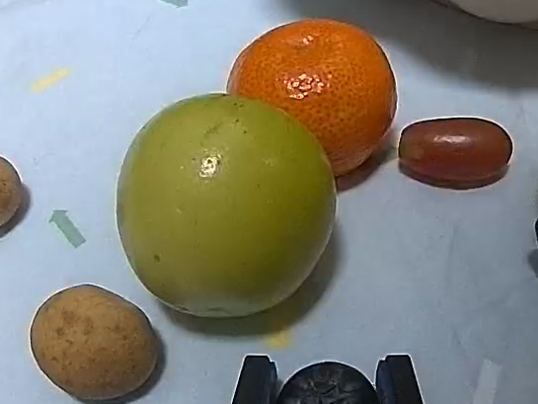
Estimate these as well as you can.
The true length of the small red oblong fruit seen at 461,152, not its pixel size, is 3.1 cm.
To grasp the small red oblong fruit seen at 461,152, the gripper must open about 1.9 cm.
For the green apple, the width is 4.5 cm.
The small red oblong fruit seen at 461,152 sits 15.7 cm from the camera.
The vector from the small red oblong fruit seen at 461,152 to the dark blueberry seen at 330,402 has a length of 7.7 cm.
Along the camera's viewing axis, the green apple is 11.4 cm out.
